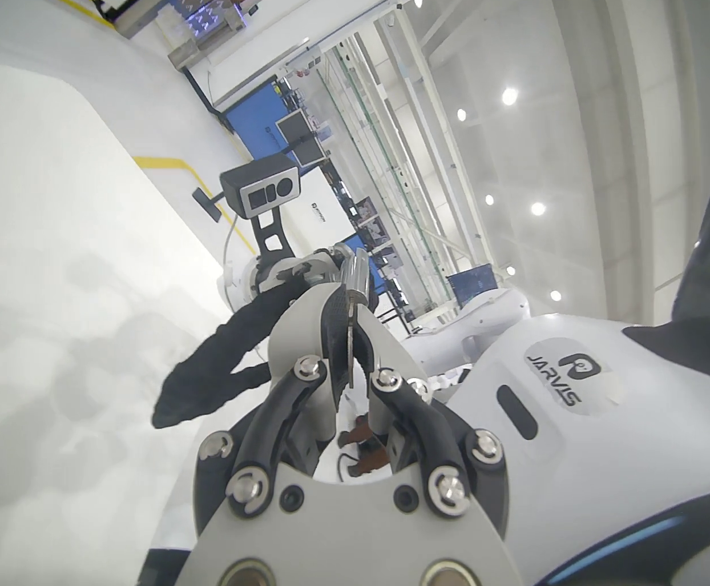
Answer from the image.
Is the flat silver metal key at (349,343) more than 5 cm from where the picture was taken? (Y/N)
Y

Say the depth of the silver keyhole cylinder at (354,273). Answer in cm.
16.4 cm

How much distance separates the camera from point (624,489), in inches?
7.3 in

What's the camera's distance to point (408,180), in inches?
206.1 in

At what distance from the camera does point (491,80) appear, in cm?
370.1 cm

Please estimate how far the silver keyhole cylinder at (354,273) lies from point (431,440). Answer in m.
0.110 m

